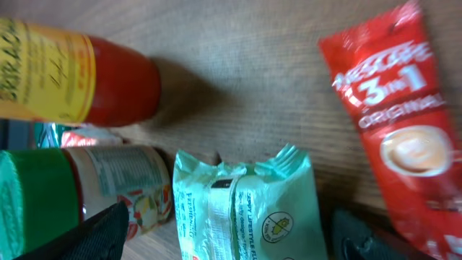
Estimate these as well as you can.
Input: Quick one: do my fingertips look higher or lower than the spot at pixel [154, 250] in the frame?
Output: higher
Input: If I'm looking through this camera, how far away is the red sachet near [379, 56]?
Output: 0.083 m
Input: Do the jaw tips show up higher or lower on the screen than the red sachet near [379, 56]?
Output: lower
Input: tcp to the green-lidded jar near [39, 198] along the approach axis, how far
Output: 0.010 m
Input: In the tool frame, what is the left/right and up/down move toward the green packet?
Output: 0.007 m to the right, 0.008 m up
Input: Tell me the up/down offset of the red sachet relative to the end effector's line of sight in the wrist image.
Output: 0.060 m up
